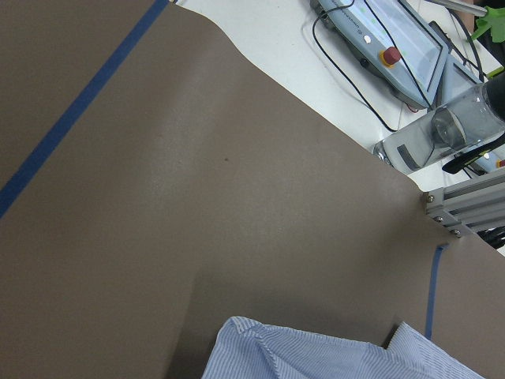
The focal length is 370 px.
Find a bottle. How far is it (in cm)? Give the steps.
Position in the image: (470, 120)
Endpoints: (436, 109), (458, 152)
Apparent size = √((458 - 436)² + (152 - 109)²) = 48 px
True size ≈ 6.6 cm
Distance from the camera = focal length · true size / apparent size = 370 · 6.6 / 48 = 50.9 cm
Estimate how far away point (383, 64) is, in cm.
63.6
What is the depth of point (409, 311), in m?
0.386
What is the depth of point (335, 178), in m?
0.390
